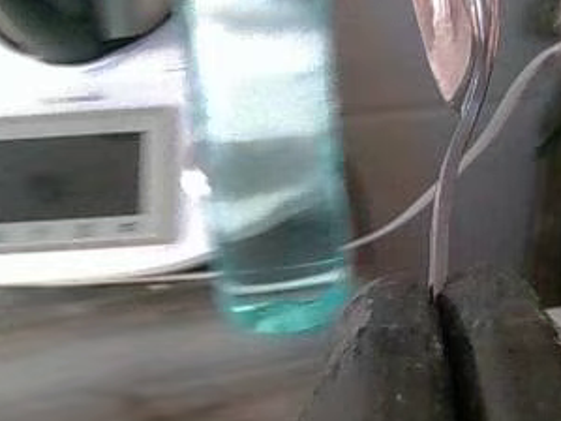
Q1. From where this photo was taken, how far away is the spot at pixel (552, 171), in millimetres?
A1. ~676 mm

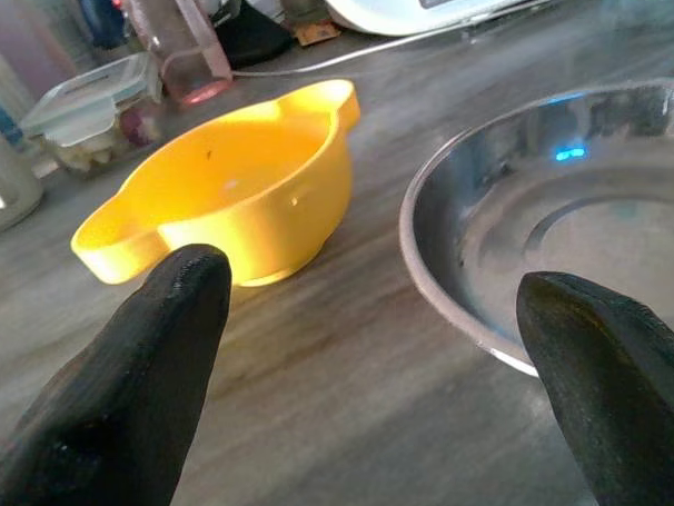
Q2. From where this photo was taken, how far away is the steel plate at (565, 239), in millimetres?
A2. ~171 mm

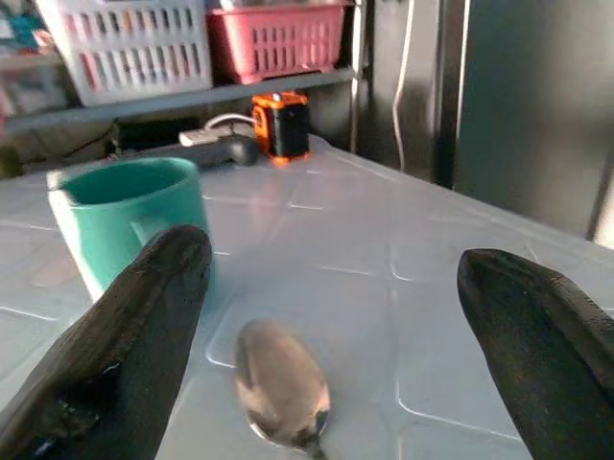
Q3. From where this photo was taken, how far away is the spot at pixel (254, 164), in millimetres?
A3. ~554 mm

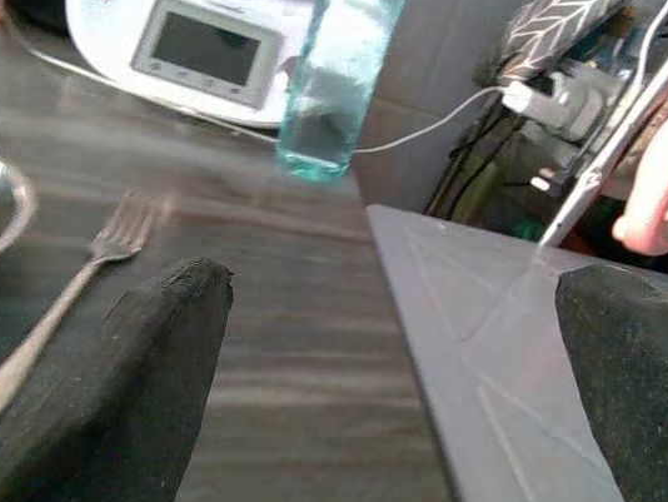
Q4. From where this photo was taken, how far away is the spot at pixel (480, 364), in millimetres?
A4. ~301 mm

